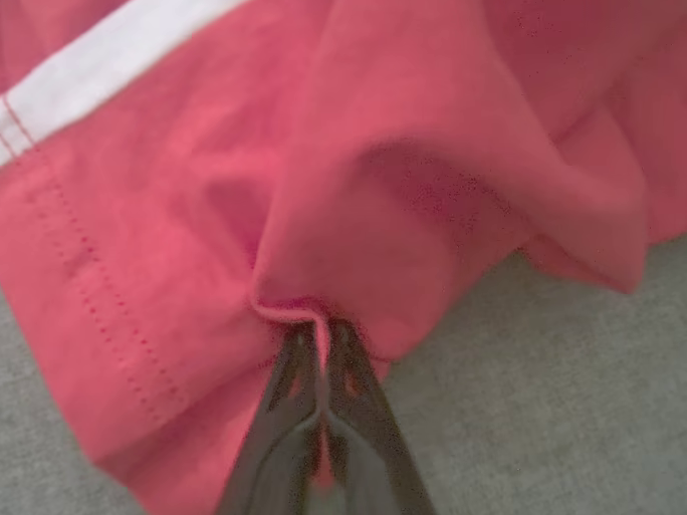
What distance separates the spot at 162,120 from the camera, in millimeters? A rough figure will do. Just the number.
101
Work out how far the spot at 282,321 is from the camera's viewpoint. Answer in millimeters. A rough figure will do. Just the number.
98
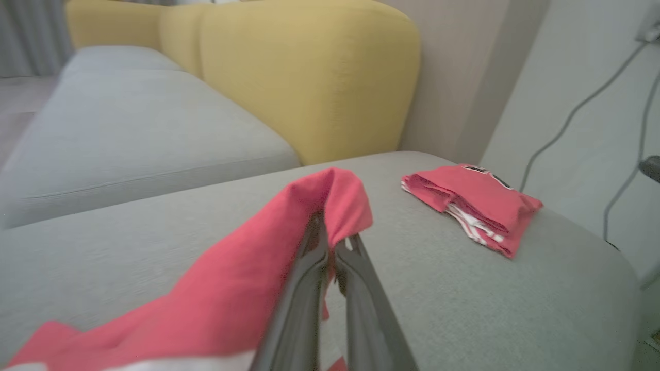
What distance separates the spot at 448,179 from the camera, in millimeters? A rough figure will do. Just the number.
396
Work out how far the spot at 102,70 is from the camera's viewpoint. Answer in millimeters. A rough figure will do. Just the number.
1062
